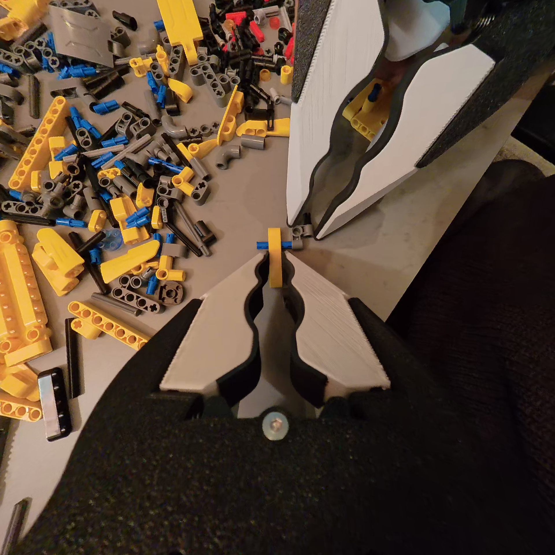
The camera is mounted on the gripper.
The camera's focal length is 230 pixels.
Q1. the depth at point x=455, y=250? (in inches) Return JSON.
A1. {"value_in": 8.7}

Q2. Measure point x=179, y=296 to point x=477, y=345, straight line. (in inches) Return JSON.
A2. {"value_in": 8.3}

Q3. If you measured from the camera, would point x=66, y=394 or point x=20, y=116 be closer? Return JSON.
A3. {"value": "point x=66, y=394"}

Q4. What distance separates point x=17, y=463 from the camera? (in inches) Return JSON.
A4. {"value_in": 5.3}

Q5. Give me the range from the camera to point x=477, y=345. (in inches) Return JSON.
A5. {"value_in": 6.6}

Q6. What's the distance from my viewpoint to point x=179, y=296? (in inches) Return JSON.
A6. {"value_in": 5.8}

Q7. What depth would a depth sensor at the camera report for point x=309, y=208? (in inches) Return JSON.
A7. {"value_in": 6.4}

